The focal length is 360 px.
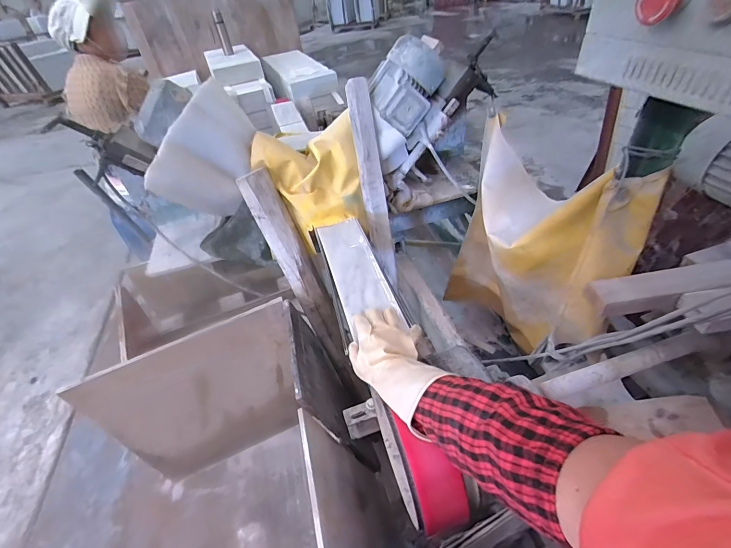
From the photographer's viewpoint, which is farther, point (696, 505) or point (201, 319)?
point (201, 319)

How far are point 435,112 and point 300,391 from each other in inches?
30.47

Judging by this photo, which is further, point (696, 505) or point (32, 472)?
point (32, 472)

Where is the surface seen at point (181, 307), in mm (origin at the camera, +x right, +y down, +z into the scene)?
(-825, 150, 1622)

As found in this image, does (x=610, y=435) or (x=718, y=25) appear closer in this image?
(x=610, y=435)

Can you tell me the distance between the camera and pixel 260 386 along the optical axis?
3.677 ft

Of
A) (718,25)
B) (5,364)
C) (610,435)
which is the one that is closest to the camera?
(610,435)

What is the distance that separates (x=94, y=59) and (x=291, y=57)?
1235mm

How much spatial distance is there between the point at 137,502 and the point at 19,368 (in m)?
0.989

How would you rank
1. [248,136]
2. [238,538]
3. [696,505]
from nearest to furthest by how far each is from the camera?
[696,505] < [248,136] < [238,538]

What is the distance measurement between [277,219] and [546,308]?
29.60 inches

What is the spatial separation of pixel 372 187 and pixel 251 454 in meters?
1.014

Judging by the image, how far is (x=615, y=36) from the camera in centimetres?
40.9

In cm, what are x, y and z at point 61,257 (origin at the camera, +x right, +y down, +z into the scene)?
(-185.9, -10.1, 220.7)

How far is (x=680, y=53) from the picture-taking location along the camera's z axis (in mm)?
350

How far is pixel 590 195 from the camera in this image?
66.8 cm

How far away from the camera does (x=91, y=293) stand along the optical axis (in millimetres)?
1967

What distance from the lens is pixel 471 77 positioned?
3.087 ft

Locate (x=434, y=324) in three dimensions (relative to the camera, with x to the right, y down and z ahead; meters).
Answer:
(0.198, 0.145, 1.037)

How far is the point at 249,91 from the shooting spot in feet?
6.776

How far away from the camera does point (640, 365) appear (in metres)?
0.708

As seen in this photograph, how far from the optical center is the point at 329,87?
7.071ft

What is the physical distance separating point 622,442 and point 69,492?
5.480ft
